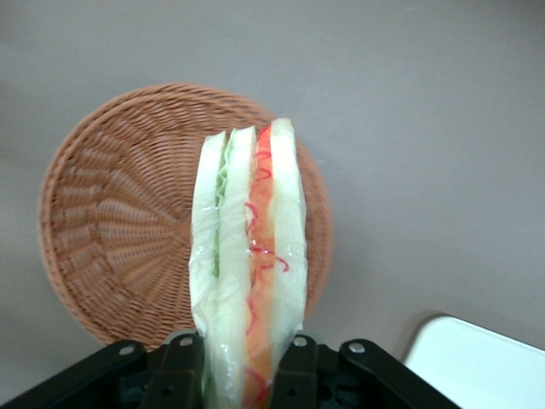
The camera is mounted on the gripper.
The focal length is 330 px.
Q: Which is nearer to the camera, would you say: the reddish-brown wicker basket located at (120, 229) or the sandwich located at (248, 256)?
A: the sandwich
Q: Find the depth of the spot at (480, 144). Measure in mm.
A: 362 millimeters
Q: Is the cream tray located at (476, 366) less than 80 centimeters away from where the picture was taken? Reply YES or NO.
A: YES
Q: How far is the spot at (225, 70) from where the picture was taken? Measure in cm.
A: 35.3 centimeters
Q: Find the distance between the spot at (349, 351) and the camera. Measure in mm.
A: 109 millimeters
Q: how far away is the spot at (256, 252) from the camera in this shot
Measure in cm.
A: 13.2 centimeters
